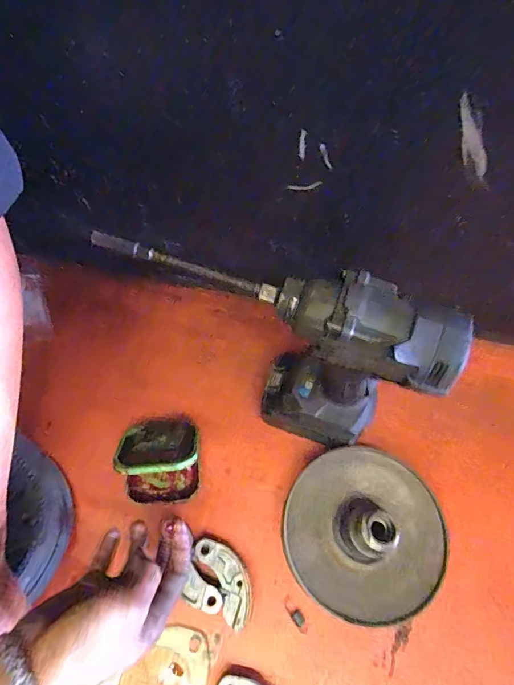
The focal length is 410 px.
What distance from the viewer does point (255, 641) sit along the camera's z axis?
1.292 feet

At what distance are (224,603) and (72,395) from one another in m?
0.29

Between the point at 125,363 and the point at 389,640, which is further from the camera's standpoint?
the point at 125,363

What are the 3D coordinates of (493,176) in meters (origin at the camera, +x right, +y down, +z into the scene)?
(0.187, -0.132, 0.328)

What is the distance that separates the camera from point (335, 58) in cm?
24.5

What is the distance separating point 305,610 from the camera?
0.40m

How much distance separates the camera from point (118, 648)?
0.867ft

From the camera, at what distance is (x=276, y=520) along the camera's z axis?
17.27 inches

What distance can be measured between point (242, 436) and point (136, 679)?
9.59 inches

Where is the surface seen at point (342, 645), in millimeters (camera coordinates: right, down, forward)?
(80, 283, 387)

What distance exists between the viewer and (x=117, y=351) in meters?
0.53

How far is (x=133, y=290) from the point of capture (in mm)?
550

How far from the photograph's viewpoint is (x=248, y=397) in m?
0.50

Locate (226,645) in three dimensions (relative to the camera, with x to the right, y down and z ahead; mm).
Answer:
(-29, 288, 394)

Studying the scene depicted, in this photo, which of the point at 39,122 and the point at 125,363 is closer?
the point at 39,122

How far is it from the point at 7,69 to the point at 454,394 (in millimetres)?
548

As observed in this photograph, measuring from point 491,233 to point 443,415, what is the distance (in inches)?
8.67

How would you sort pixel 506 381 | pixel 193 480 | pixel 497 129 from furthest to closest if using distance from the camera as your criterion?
1. pixel 506 381
2. pixel 193 480
3. pixel 497 129

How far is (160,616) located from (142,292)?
373 mm

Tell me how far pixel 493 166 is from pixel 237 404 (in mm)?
348

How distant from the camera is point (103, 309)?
54.1 centimetres

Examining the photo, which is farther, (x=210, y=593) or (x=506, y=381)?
(x=506, y=381)

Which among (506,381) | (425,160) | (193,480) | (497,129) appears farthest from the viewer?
(506,381)
